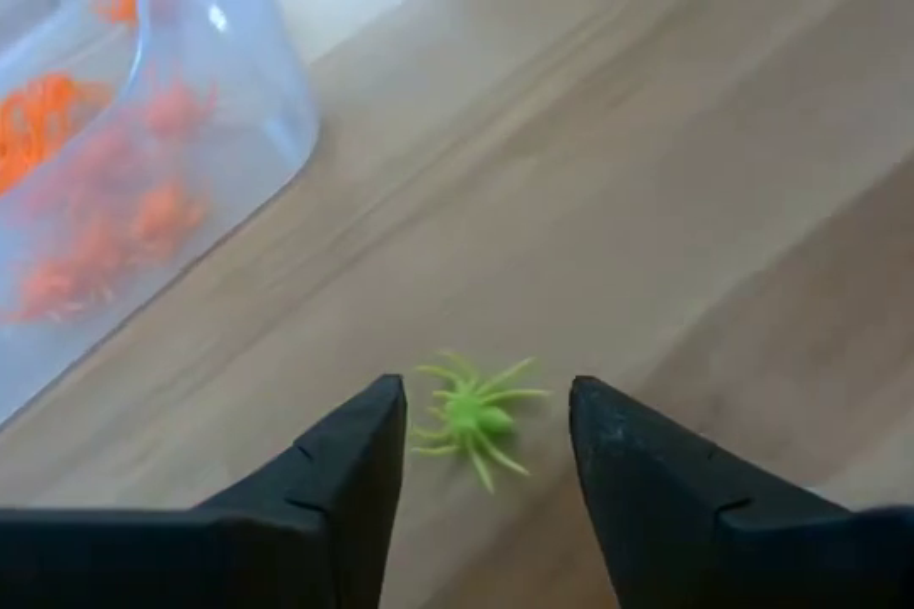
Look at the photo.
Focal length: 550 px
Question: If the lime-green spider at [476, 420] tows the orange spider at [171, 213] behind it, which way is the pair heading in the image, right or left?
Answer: right

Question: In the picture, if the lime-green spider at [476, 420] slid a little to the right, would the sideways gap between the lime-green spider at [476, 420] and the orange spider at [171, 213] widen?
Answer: yes

